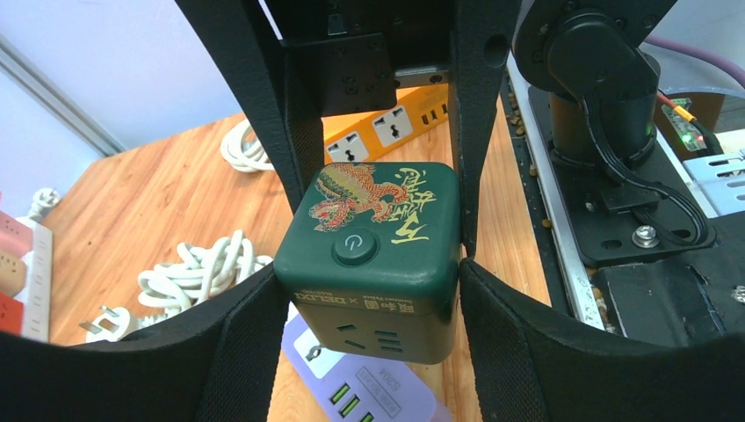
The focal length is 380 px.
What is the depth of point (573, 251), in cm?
24.3
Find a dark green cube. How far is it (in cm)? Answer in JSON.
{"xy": [368, 255], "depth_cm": 11.3}
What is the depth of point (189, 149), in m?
0.57
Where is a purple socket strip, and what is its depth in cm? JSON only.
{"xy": [368, 389], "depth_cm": 20.3}
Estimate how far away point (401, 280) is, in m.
0.11
